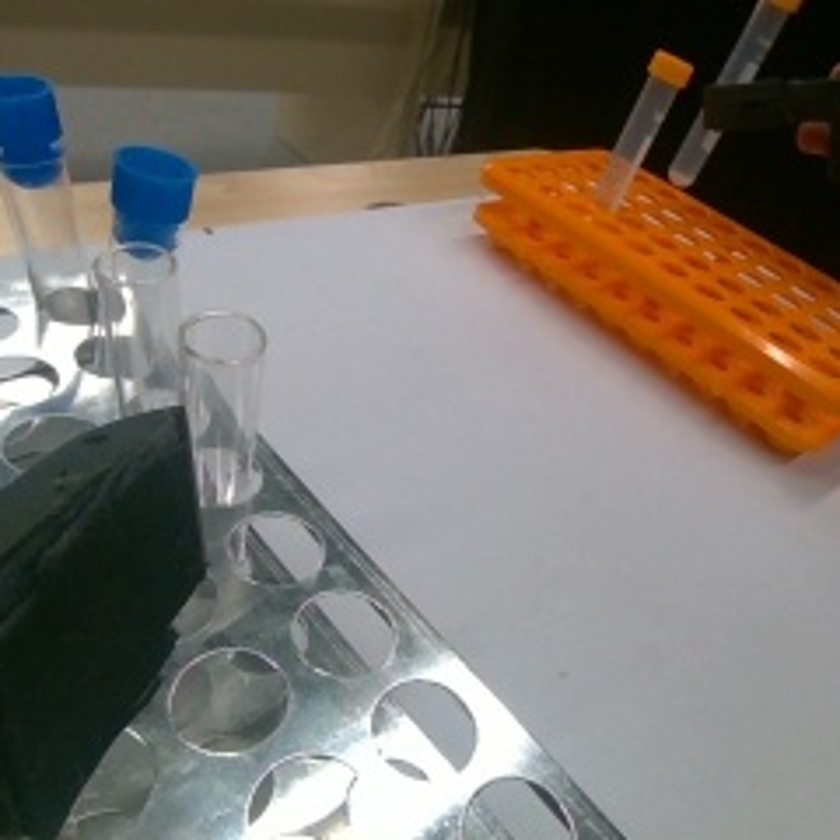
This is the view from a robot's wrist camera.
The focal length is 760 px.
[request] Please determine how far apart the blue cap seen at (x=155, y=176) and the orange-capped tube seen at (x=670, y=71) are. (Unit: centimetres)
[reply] 30.6
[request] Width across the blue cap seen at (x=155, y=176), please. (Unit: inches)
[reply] 0.6
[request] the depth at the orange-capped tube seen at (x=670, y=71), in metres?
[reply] 0.383
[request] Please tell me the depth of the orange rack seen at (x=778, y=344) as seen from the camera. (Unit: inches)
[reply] 13.9
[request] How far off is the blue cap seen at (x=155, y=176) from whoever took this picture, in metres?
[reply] 0.154
